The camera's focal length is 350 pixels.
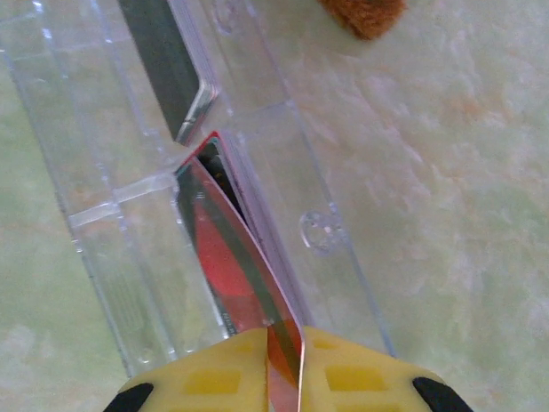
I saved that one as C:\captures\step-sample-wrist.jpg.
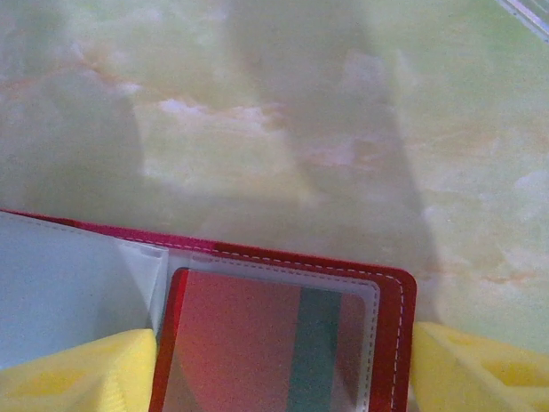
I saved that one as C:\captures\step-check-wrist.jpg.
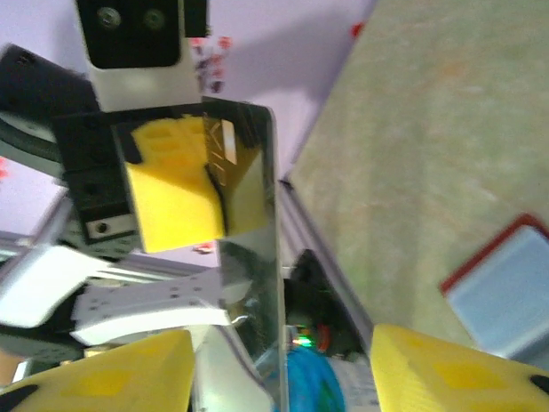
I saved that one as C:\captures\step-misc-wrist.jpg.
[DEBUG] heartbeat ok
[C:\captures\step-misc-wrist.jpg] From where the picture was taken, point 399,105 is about 464 mm away.
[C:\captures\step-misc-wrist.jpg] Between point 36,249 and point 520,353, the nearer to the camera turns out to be point 520,353.
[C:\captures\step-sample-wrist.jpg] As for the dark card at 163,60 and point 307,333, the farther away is the dark card at 163,60.
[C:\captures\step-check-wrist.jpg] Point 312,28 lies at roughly 111 mm from the camera.
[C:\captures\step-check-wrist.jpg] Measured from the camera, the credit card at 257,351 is 95 mm away.
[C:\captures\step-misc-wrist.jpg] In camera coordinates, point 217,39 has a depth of 579 mm.
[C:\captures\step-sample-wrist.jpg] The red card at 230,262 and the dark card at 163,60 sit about 87 mm from each other.
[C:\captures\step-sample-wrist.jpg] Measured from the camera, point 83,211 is 190 mm away.
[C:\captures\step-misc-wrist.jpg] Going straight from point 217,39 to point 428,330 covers 529 mm.
